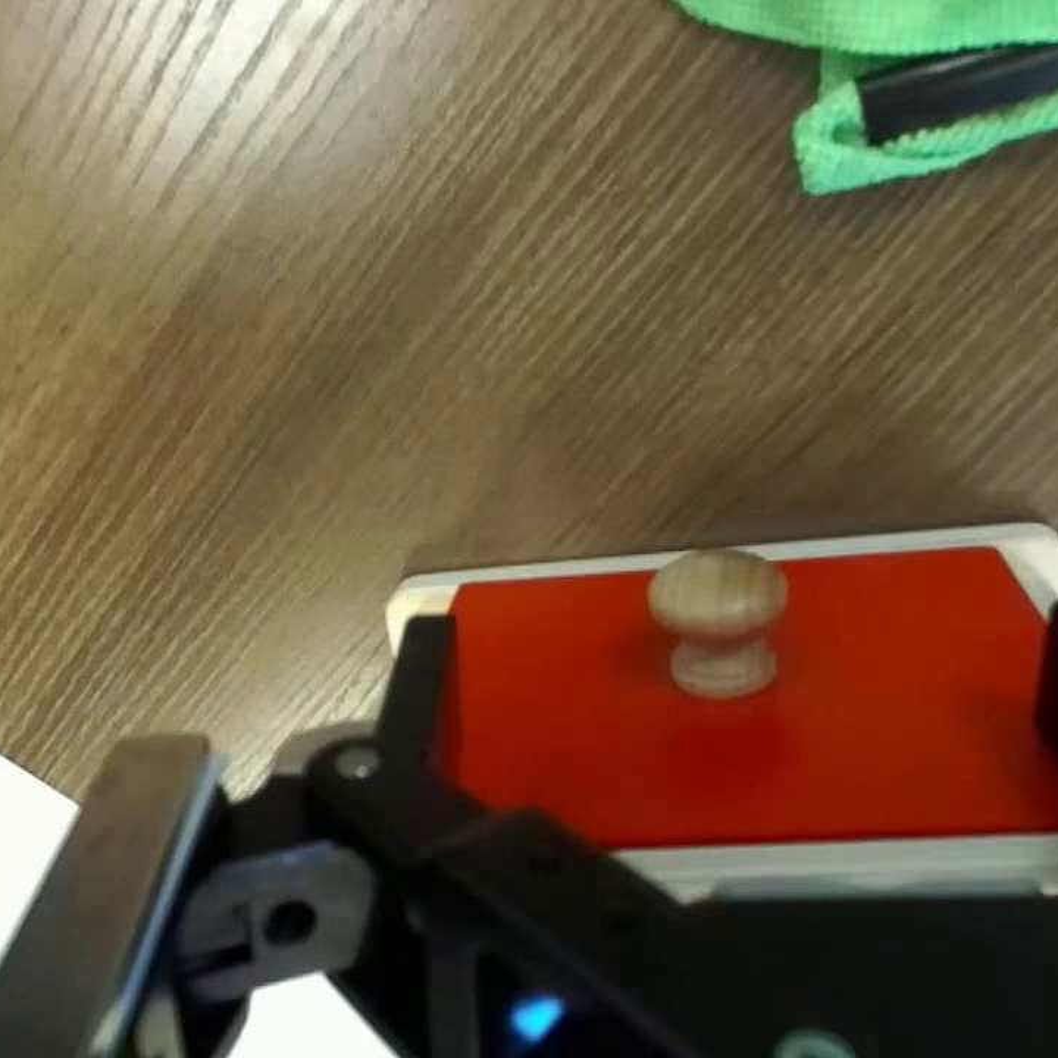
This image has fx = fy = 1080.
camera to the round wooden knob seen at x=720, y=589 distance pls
0.190 m

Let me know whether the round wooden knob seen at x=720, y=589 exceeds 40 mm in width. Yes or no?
no

